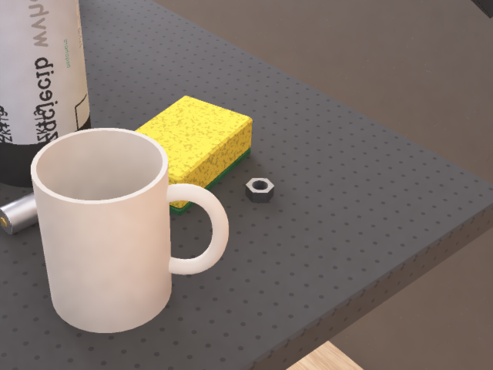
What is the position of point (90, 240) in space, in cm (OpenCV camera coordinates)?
(-8.7, 3.1, 40.0)

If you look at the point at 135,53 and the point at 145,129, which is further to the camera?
the point at 135,53

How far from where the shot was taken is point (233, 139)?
1.880 ft

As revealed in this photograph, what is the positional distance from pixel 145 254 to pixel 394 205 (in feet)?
0.741

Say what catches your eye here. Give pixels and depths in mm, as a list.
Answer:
- mug (115, 237): 401 mm

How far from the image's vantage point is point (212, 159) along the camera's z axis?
0.553m

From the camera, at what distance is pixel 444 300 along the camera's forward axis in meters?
1.186

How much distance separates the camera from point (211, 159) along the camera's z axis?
0.552m

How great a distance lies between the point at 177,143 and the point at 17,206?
12.8cm

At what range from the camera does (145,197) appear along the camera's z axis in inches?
15.71

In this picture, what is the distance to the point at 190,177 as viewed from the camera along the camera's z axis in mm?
532

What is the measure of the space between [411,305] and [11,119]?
0.898 meters

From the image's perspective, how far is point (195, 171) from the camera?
1.756 feet

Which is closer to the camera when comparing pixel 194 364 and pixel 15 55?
pixel 194 364

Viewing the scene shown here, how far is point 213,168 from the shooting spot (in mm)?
560

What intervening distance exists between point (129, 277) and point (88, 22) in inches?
18.76

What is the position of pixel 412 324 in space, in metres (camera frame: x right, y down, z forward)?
(0.293, 0.247, 1.270)
